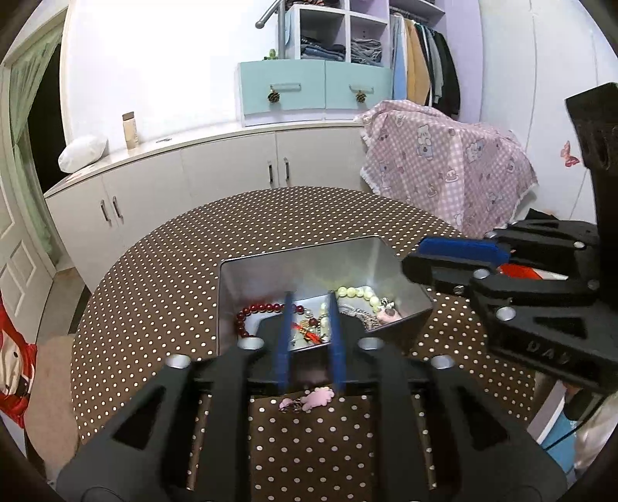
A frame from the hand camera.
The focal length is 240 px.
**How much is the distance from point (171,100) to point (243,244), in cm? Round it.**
118 cm

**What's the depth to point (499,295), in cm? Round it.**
7 cm

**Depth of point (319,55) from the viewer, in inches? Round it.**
32 in

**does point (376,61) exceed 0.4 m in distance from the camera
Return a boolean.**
true

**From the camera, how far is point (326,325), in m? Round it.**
0.20 m

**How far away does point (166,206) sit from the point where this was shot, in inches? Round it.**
33 in

